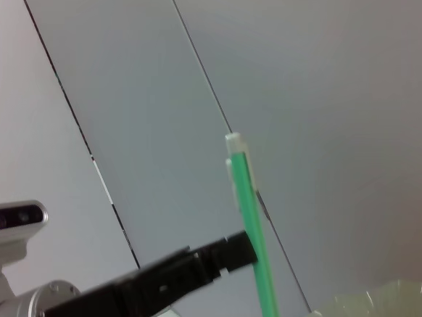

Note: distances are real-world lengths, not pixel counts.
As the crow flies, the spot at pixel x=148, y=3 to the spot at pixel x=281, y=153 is 310 mm.
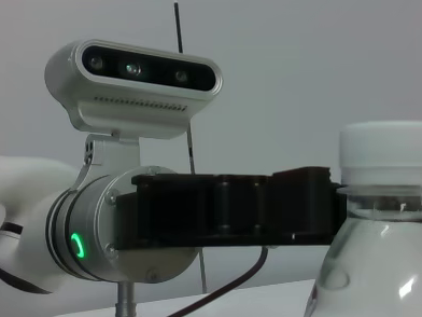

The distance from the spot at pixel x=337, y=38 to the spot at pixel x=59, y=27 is 304 mm.
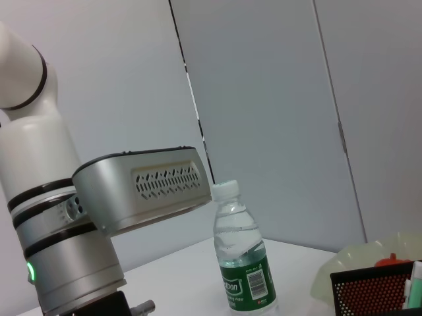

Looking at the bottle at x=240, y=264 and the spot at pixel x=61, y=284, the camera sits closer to the spot at pixel x=61, y=284.
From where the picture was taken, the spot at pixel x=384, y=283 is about 311 mm away.
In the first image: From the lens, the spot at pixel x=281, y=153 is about 569 mm away.
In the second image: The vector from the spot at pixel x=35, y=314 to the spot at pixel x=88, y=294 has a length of 61 mm.
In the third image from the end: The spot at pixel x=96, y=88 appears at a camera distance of 840 mm.
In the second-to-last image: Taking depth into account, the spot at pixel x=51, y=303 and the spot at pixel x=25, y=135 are 189 mm apart.
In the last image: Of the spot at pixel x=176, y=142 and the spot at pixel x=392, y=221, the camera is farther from the spot at pixel x=176, y=142.
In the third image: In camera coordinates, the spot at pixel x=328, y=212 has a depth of 659 mm.
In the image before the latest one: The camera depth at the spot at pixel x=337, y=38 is 726 mm.
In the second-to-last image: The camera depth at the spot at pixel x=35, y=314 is 739 mm.
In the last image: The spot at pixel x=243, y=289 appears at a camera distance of 468 mm.
